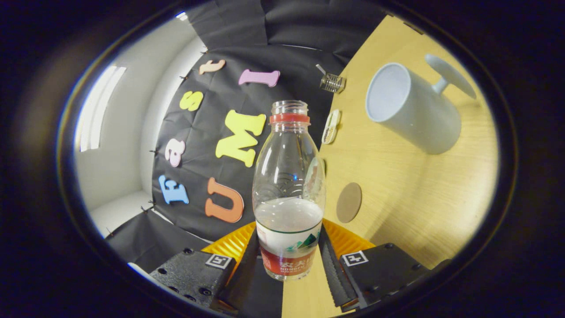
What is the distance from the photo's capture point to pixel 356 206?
280 mm

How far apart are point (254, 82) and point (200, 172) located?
2.623ft

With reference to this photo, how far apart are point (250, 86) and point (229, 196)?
33.26 inches

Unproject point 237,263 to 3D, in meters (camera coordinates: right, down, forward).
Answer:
(-0.032, 0.073, 0.068)

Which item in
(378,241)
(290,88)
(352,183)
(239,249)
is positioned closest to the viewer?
(239,249)

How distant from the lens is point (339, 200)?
37.2cm

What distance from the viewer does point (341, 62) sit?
746 mm

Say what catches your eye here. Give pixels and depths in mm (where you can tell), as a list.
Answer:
- round brown coaster (349, 202): 318 mm
- small metal clip (332, 82): 524 mm
- white cup (410, 108)
- bottle (289, 190): 94 mm
- wooden desk (410, 198)

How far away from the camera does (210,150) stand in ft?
2.866

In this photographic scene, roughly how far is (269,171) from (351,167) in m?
0.339

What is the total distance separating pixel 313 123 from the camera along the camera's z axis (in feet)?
2.558

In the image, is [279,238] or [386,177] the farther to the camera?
[386,177]

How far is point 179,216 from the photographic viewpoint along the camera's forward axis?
35.68 inches

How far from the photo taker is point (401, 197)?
16.4 centimetres

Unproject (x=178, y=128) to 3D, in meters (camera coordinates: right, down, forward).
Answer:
(-0.886, -0.339, 0.916)

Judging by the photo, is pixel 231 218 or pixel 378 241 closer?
pixel 378 241

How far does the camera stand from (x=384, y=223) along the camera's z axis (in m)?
0.178

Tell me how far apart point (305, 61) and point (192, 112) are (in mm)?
965
